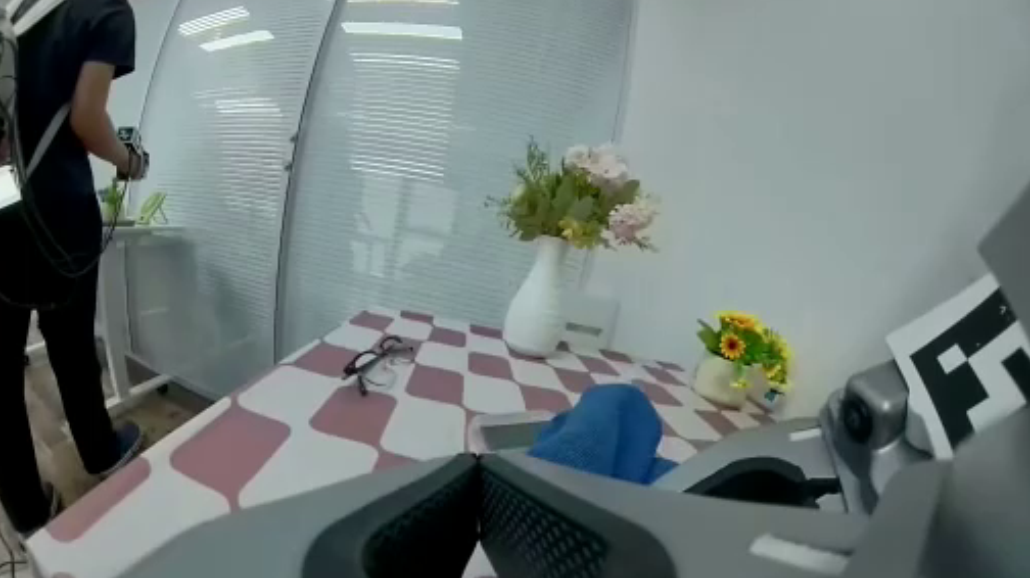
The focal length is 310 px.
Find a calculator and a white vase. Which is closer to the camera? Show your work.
Calculator: pixel (516, 436), depth ≈ 23.7 cm
White vase: pixel (538, 301), depth ≈ 49.2 cm
Depths: 23.7 < 49.2
Answer: calculator
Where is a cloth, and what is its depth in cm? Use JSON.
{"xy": [603, 431], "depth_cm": 14.5}
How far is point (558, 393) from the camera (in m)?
0.389
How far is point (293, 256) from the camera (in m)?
1.012
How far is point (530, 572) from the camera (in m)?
0.068
